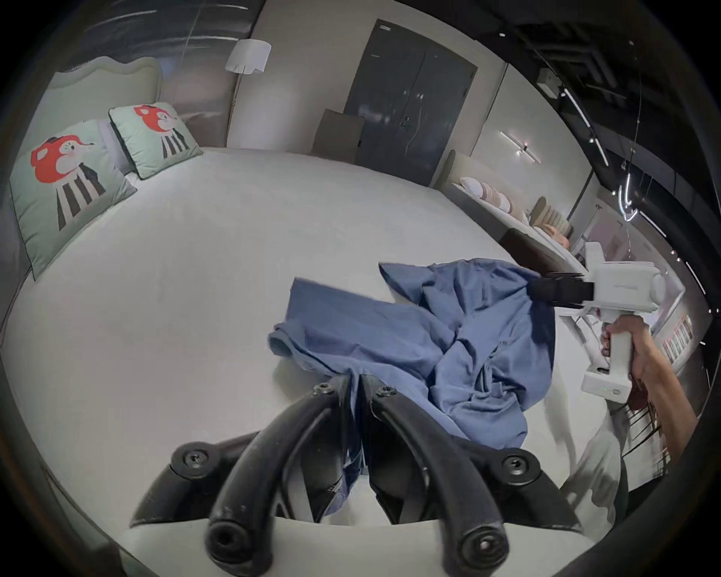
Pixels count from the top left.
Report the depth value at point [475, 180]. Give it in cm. 236.7
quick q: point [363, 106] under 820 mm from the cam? No
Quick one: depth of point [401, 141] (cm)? 232.0
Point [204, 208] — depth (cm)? 37.0
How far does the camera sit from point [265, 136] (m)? 1.917
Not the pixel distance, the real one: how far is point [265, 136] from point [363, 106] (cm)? 121.2
